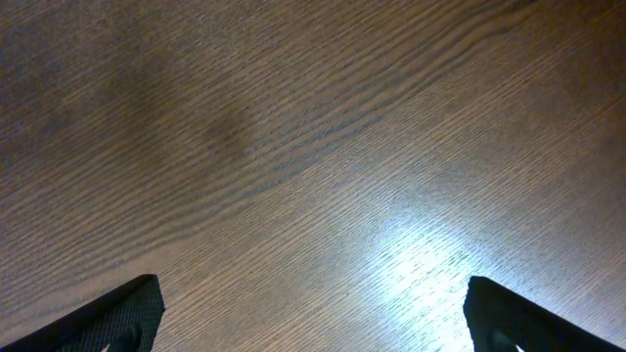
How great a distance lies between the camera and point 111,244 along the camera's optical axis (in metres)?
0.168

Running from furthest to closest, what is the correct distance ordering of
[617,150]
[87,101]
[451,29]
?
[617,150]
[451,29]
[87,101]

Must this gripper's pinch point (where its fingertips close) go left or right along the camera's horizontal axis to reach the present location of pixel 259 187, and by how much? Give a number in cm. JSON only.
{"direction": "left", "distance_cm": 2.8}

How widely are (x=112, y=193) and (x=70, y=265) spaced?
0.145 ft

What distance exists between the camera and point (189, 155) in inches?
6.76

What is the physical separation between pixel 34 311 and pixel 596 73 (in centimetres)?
36.9

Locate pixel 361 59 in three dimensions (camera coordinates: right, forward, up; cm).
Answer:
(3.0, 18.4, 6.7)

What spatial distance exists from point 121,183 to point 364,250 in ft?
0.466

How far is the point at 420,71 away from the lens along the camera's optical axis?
19.1 cm

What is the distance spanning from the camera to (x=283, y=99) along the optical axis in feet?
0.583

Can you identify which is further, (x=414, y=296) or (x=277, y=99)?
(x=414, y=296)

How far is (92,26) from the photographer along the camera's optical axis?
0.517ft

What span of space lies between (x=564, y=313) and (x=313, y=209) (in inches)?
8.04

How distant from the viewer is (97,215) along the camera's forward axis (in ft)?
0.544

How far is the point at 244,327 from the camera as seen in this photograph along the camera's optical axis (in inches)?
7.30

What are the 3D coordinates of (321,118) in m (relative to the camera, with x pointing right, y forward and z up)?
(0.006, 0.183, 0.032)

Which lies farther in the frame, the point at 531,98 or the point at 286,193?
the point at 531,98

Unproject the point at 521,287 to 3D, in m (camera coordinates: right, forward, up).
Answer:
(0.148, 0.219, -0.079)

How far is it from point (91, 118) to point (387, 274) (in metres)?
0.189

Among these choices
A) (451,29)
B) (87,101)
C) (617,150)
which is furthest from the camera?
(617,150)

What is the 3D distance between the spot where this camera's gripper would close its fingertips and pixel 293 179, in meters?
0.094

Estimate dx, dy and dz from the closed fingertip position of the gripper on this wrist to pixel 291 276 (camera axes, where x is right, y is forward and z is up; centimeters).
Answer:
(-1.1, 9.3, -2.5)

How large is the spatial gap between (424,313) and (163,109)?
202 millimetres

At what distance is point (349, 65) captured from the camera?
18.3 cm

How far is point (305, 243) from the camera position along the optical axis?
0.616 feet

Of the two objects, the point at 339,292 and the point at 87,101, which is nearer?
the point at 87,101

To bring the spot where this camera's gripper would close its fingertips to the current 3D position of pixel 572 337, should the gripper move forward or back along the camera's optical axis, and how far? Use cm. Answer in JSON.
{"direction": "back", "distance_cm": 3.5}
